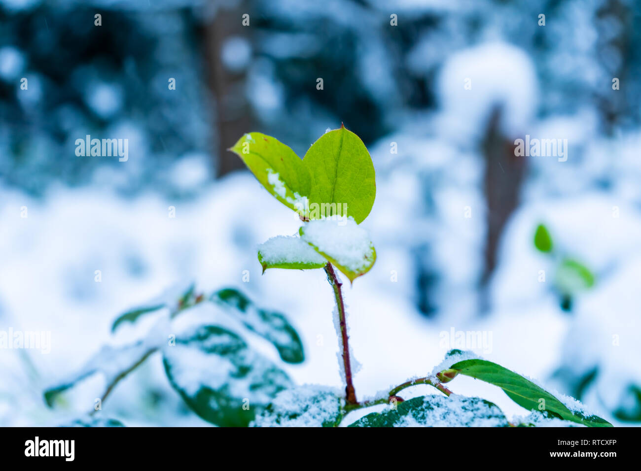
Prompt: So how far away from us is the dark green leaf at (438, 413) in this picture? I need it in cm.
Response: 23.6

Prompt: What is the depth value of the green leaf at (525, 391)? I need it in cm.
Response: 23.1

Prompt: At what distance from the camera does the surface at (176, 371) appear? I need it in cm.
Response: 32.0

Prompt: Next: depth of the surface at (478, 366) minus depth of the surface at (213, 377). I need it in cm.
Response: -8.0

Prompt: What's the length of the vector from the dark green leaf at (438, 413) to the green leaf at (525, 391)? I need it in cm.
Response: 4.5

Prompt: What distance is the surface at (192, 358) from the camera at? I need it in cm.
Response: 32.7

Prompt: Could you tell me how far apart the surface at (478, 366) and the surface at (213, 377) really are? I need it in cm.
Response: 17.9

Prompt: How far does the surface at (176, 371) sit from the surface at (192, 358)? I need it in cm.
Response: 1.4

